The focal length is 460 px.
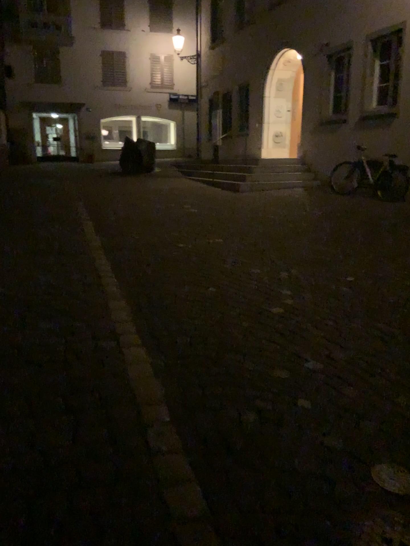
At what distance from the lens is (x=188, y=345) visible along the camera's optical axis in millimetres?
2955

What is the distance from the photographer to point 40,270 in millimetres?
4309

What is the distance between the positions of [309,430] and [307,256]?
10.0ft

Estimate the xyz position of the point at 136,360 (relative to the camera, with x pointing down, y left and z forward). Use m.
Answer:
(0.56, 0.40, 2.71)

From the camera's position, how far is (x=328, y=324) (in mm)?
3289

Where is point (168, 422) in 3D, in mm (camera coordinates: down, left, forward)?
(740, 169, 2168)

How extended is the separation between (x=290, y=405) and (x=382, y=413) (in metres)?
0.44

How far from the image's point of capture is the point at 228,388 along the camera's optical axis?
2465 mm

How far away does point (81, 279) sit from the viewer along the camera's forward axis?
4.13 metres

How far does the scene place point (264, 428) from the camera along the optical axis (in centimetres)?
213

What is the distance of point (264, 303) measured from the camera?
144 inches

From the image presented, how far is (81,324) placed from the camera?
3182mm

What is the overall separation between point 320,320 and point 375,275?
133cm

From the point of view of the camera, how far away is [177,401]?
236 centimetres

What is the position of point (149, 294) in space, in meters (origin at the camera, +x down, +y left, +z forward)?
(0.23, 0.46, 3.86)
